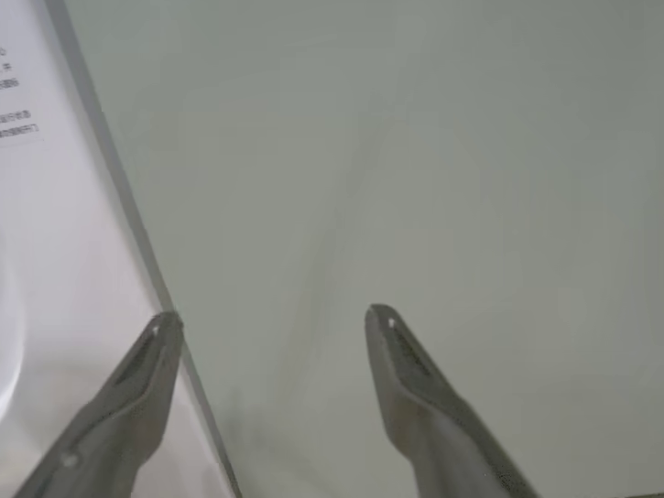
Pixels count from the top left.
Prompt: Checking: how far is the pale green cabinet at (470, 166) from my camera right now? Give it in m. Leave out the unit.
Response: 0.23

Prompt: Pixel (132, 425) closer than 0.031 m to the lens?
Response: No.

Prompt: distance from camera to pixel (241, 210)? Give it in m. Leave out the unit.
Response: 0.22

